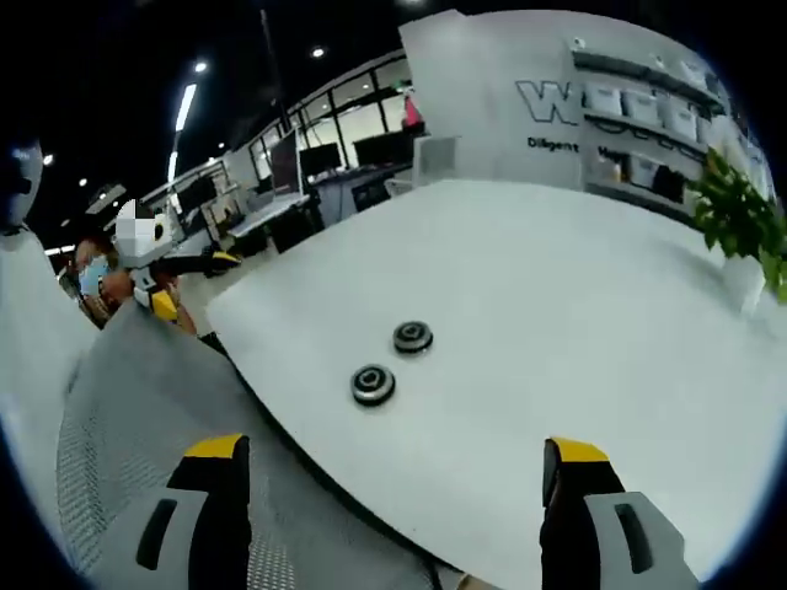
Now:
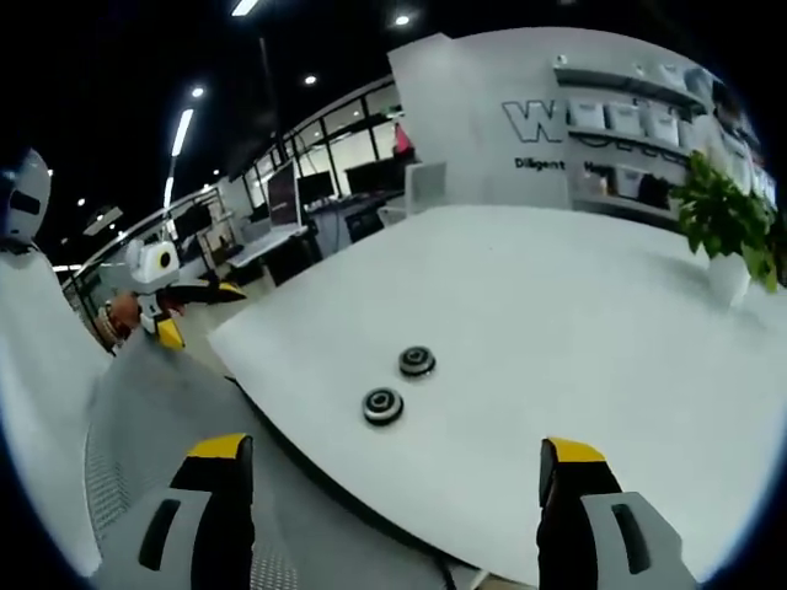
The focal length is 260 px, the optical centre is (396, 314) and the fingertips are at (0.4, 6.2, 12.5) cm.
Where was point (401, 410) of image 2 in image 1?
[393, 390]
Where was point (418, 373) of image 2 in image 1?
[414, 349]
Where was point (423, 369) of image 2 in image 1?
[419, 346]
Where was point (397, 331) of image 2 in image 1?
[394, 304]
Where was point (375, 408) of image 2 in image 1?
[364, 387]
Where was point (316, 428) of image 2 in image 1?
[304, 407]
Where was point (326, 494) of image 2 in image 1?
[311, 481]
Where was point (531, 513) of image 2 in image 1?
[530, 513]
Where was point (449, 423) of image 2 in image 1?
[444, 406]
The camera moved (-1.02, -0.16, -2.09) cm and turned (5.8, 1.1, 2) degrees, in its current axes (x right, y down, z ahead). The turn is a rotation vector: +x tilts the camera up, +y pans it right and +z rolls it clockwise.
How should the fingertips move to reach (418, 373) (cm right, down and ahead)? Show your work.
Match in image 1: (414, 349)
Lens distortion: small
Corrected for the turn = (414, 349) rotated by (-5.8, -1.1, -2) degrees = (411, 376)
Parallax in x = 411 - 418 = -7 px, too small to triangulate
Depth ≈ 29.3 cm
Right of the camera ≈ 2.5 cm
Down from the camera ≈ 6.8 cm
From the fingertips = (right, down, depth) - fingertips = (2.5, 6.8, 29.3) - (0.4, 6.2, 12.5) = (2.1, 0.6, 16.8) cm
If I closed now, would that point be between the fingertips? no
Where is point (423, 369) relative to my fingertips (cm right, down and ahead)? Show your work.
Match in image 1: (419, 346)
Lens distortion: small
Corrected for the turn = (419, 346) rotated by (-5.8, -1.1, -2) degrees = (416, 372)
Parallax in x = 416 - 423 = -7 px, too small to triangulate
Depth ≈ 29.1 cm
Right of the camera ≈ 3.1 cm
Down from the camera ≈ 6.3 cm
From the fingertips = (right, down, depth) - fingertips = (3.1, 6.3, 29.1) - (0.4, 6.2, 12.5) = (2.7, 0.1, 16.6) cm
If I closed now, would that point be between the fingertips? no
